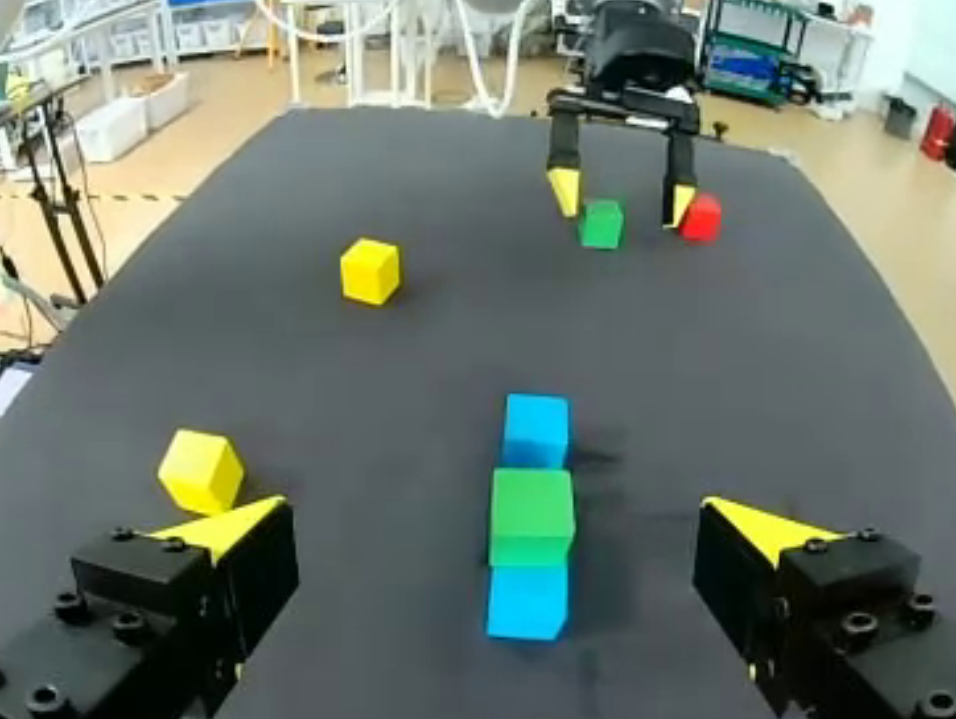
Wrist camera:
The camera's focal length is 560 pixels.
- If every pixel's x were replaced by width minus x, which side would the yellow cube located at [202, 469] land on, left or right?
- Right
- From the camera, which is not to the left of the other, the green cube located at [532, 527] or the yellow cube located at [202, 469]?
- The green cube
